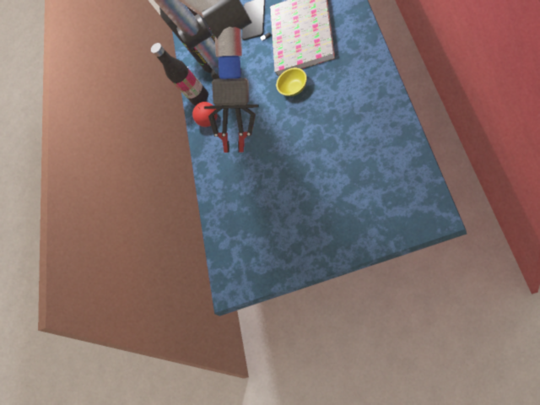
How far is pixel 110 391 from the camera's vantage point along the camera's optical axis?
2.13m

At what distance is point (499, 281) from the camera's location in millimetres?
1721

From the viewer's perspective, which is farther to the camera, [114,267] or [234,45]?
[114,267]

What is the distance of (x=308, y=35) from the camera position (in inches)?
56.77

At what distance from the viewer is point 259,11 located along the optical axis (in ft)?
5.17

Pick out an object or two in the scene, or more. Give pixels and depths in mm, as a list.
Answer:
- phone (256, 18): 1567 mm
- bowl (291, 82): 1423 mm

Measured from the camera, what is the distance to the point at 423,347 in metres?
1.73

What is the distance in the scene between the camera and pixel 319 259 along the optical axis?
1192 mm

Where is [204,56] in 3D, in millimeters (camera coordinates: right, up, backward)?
(-179, 398, -1418)

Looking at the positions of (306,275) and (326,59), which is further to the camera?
(326,59)

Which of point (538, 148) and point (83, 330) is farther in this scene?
point (83, 330)

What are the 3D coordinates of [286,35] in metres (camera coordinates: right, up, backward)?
(0.047, 0.477, -1.475)

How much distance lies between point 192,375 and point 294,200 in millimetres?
1065

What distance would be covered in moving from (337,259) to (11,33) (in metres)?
3.27

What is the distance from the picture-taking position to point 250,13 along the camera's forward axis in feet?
5.21

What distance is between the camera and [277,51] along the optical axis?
1.46 meters

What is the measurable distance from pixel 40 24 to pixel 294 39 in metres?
2.61

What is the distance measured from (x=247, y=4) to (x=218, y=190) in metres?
0.63
